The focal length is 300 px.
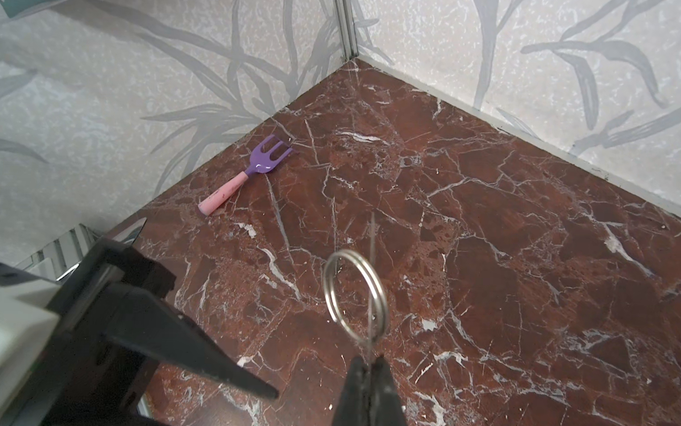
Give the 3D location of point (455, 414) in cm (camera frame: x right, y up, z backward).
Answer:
(13.8, -22.3, -35.9)

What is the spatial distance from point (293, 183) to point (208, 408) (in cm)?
35.2

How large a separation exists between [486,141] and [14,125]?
2.620ft

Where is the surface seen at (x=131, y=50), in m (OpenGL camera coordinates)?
(-0.365, 0.271, -0.553)

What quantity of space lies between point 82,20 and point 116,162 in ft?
0.79

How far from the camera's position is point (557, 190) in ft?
1.55

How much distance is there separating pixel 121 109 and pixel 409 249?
0.58 meters

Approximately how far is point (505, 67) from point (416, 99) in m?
0.19

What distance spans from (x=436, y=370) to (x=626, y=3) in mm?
506

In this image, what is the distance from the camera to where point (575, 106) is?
0.47 m

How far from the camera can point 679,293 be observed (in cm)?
36.5

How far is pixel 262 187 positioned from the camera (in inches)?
24.02

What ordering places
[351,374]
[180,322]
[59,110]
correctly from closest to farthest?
[351,374]
[180,322]
[59,110]

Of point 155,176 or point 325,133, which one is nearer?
point 325,133

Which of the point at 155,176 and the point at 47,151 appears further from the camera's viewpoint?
the point at 155,176

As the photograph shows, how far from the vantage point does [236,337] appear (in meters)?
0.47

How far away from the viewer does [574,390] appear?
1.125 ft

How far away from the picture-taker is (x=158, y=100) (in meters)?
0.62

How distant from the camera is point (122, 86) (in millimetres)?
576

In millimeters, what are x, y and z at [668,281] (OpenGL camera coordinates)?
(441, -85, -374)

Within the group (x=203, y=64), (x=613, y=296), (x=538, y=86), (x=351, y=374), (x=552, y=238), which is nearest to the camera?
(x=351, y=374)

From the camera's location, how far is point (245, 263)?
528mm

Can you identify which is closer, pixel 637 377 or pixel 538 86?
pixel 637 377
